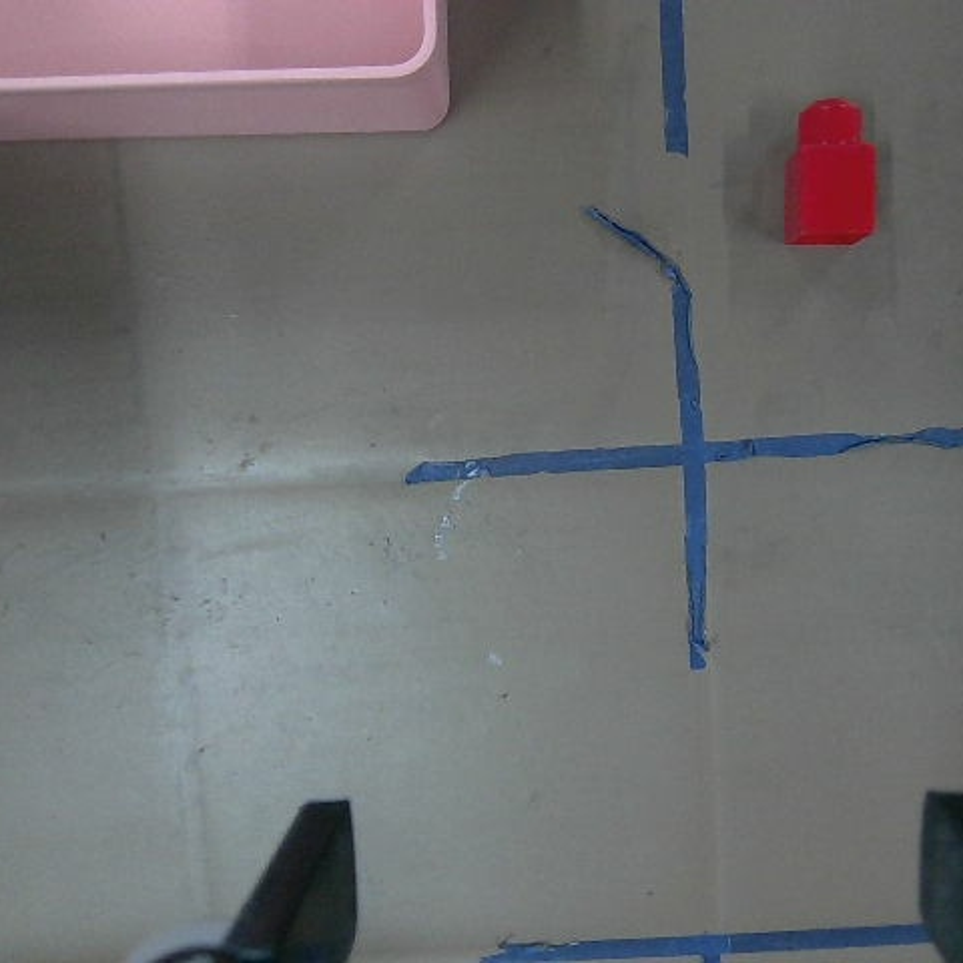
Q: Would a ruler show the red block located at (829, 199) as wider than 70 mm?
A: No
Q: Work out how long the red block located at (829, 199) is. Measure in mm. Answer in a sentence.
A: I'd put the red block located at (829, 199) at 60 mm.
Q: How far off is the red block located at (829, 199) from whoever took this picture in mm? Answer in a sentence.
A: It's about 386 mm away.
